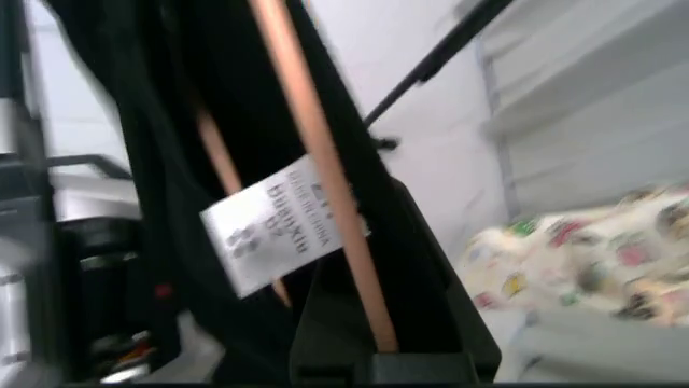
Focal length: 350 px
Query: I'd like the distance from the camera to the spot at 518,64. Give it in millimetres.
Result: Around 1332 millimetres
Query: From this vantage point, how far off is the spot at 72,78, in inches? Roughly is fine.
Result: Around 37 inches
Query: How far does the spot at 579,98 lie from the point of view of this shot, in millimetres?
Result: Around 1103 millimetres
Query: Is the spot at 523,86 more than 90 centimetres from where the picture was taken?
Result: Yes
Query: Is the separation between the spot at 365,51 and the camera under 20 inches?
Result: No
